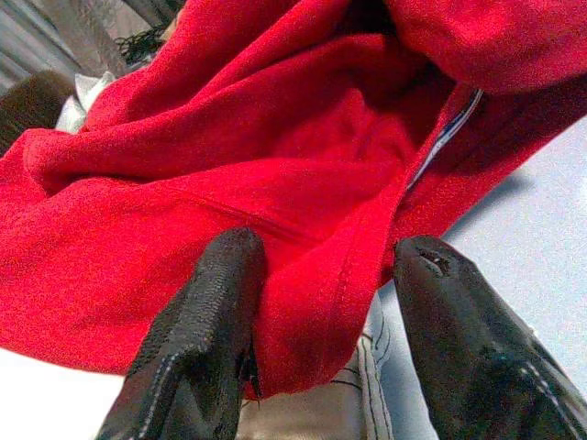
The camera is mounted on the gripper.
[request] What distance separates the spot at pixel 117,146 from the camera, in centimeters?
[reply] The spot at pixel 117,146 appears at a camera distance of 11.6 centimeters.
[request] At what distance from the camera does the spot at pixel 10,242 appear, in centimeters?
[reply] The spot at pixel 10,242 is at a depth of 12.1 centimeters.
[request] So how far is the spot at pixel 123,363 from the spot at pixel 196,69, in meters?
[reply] Taking depth into account, the spot at pixel 123,363 and the spot at pixel 196,69 are 0.091 meters apart.
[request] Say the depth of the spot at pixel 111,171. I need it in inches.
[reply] The spot at pixel 111,171 sits 4.8 inches from the camera.
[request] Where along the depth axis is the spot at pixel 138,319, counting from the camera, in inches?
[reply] The spot at pixel 138,319 appears at a camera distance of 4.3 inches.
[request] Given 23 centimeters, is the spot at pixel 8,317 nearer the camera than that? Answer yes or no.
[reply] yes
